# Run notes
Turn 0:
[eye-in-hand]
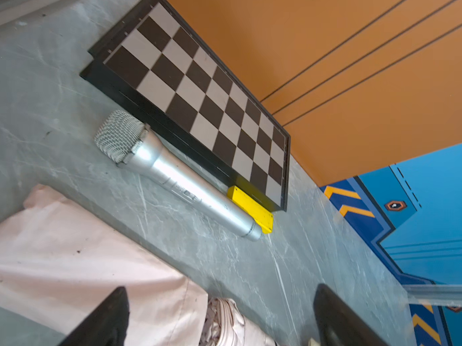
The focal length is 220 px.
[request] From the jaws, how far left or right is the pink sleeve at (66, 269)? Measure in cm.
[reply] 11.7 cm to the left
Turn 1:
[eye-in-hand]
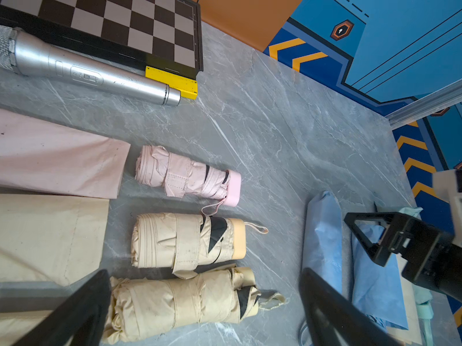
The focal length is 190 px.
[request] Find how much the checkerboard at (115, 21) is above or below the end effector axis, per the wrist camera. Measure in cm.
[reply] 14.4 cm up
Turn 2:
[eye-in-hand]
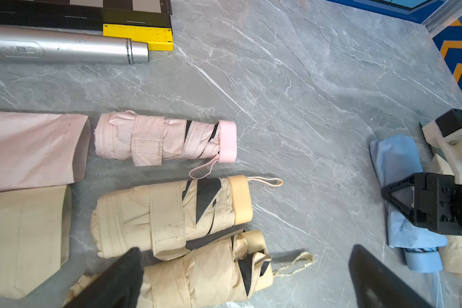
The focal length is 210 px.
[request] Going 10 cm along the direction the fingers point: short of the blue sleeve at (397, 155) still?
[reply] yes
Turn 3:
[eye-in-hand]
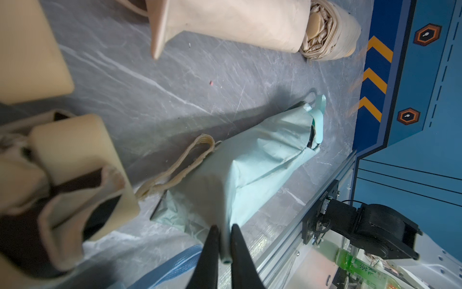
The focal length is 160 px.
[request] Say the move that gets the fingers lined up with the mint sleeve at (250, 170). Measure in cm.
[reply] 1.8 cm to the right / 1.3 cm up
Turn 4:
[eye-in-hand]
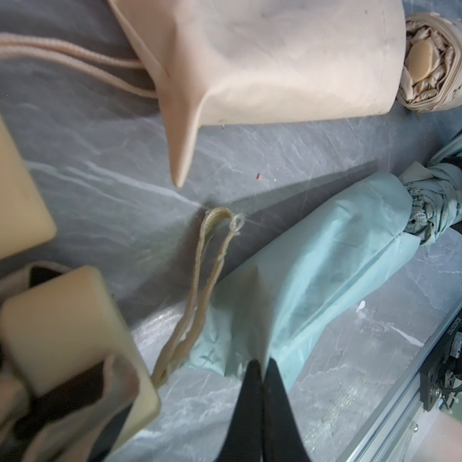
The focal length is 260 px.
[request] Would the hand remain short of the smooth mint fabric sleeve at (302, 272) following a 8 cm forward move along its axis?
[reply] no
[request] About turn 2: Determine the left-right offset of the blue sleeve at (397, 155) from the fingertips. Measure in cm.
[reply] 24.6 cm to the right
